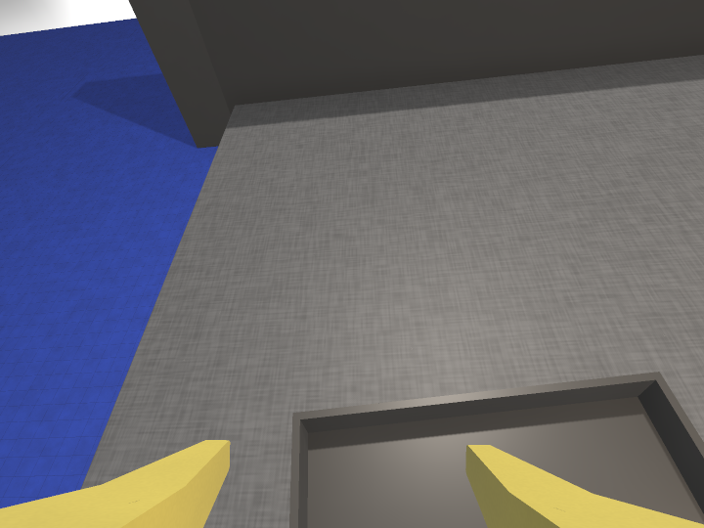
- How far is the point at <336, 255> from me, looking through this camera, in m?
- 0.371 m
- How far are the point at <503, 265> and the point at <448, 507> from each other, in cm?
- 19.6 cm
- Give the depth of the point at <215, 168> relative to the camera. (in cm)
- 49.0 cm
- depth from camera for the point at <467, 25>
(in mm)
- 513 mm
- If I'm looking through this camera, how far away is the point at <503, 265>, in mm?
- 342 mm
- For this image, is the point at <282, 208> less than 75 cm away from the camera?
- yes
